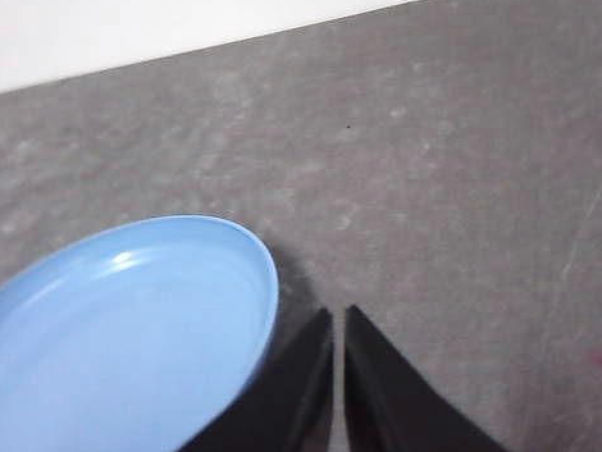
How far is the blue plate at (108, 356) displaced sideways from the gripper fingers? Left: 4.8 inches.
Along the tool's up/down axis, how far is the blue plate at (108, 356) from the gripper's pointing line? Down: 4.9 inches.
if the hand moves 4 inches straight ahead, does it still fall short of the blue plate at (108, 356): Yep.
